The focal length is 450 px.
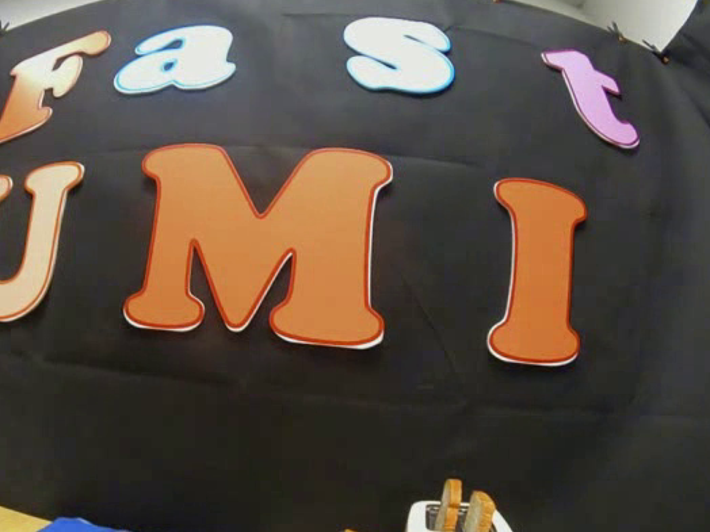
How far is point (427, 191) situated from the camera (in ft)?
2.009

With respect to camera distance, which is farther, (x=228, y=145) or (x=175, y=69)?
(x=175, y=69)

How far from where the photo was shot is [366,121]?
0.644m

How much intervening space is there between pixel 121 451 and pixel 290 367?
0.295 m

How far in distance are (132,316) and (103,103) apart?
467 millimetres

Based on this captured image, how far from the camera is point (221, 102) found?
0.652 m

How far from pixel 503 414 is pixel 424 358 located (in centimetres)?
15.1

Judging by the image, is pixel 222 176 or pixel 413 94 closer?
pixel 222 176

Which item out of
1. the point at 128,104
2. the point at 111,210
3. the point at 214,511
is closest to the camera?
the point at 214,511

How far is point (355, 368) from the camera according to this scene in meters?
0.553

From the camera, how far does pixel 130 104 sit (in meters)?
0.650

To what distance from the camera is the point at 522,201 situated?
61.7 centimetres

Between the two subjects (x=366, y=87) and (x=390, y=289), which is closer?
(x=390, y=289)

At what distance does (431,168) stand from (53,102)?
710mm

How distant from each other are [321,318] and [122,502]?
1.450 ft

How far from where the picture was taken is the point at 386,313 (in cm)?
56.8

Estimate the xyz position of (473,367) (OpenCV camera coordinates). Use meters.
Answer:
(0.167, 0.146, 0.562)

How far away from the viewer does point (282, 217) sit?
58.7 cm

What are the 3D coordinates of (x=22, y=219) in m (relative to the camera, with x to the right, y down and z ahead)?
(-0.549, -0.122, 0.578)

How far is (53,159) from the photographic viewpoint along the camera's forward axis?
0.612 metres

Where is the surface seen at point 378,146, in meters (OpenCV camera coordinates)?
(0.044, -0.202, 0.630)

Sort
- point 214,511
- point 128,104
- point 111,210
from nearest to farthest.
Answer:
1. point 214,511
2. point 111,210
3. point 128,104

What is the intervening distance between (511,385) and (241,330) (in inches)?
15.17
